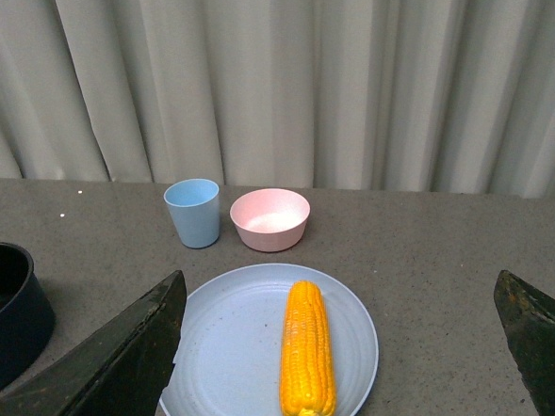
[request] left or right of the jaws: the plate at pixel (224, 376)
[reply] left
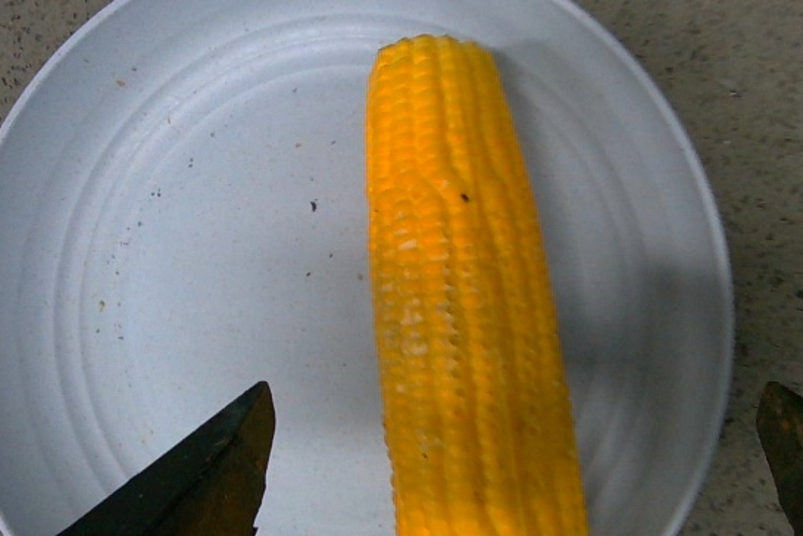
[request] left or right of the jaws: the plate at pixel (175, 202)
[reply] left
